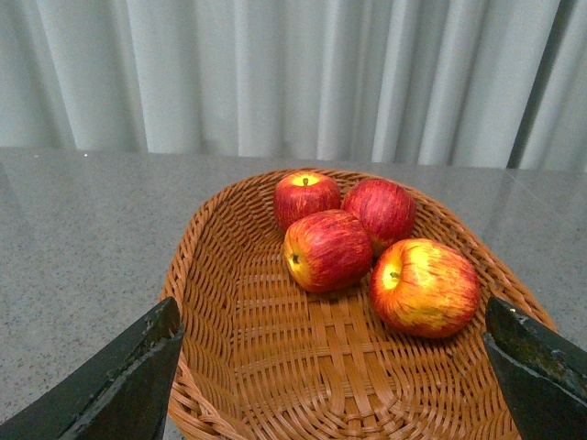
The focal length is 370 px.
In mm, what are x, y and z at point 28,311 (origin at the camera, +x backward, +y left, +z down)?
(-302, 220, 72)

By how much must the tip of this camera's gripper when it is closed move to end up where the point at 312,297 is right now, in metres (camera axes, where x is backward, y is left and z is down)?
(-0.208, -0.006, 0.042)

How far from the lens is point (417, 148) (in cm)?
65.9

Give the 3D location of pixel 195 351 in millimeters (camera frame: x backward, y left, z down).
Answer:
(-211, 56, 73)

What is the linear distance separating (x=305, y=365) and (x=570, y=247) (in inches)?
14.14

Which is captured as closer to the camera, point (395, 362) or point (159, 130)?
point (395, 362)

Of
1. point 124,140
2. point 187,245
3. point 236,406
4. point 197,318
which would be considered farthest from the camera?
point 124,140

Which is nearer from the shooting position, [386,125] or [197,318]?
[197,318]

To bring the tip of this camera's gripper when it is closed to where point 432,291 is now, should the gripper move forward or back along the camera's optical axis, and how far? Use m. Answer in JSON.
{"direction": "forward", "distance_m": 0.132}

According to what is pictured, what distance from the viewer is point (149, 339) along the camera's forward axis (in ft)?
0.257

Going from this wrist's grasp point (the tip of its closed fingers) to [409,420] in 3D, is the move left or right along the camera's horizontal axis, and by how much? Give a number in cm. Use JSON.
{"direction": "right", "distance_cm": 5.9}

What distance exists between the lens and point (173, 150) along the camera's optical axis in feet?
2.136

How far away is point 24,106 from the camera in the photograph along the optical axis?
0.629 metres

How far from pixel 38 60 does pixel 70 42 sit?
94mm

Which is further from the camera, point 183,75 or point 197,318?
point 183,75

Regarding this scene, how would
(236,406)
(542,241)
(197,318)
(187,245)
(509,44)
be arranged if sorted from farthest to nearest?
(509,44) → (542,241) → (187,245) → (197,318) → (236,406)

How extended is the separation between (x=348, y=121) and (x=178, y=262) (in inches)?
18.16

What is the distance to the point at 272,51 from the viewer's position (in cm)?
57.3

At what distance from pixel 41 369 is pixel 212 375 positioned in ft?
0.441

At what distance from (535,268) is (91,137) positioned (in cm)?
69.6

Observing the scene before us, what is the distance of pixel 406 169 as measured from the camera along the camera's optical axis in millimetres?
631

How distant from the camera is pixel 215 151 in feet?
2.244

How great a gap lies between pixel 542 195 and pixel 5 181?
79.9 cm

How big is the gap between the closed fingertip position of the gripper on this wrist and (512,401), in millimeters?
51

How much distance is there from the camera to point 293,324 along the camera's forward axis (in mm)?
281

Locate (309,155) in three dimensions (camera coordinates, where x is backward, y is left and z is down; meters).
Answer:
(-0.670, -0.030, -0.128)

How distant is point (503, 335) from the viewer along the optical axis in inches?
3.60
